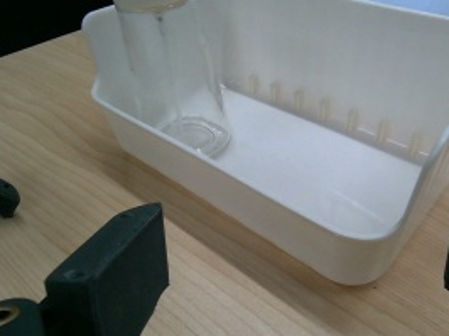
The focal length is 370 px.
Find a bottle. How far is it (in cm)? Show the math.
Position in the image: (176, 85)
Edges: (133, 84), (213, 69)
Apparent span = √((213 − 133)² + (84 − 69)²) = 81 px
True span ≈ 5.0 cm
Depth = focal length × true span / apparent span = 370 × 5.0 / 81 = 22.8 cm
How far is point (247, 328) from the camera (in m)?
0.176
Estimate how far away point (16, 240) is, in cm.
22.0
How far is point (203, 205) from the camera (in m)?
0.236
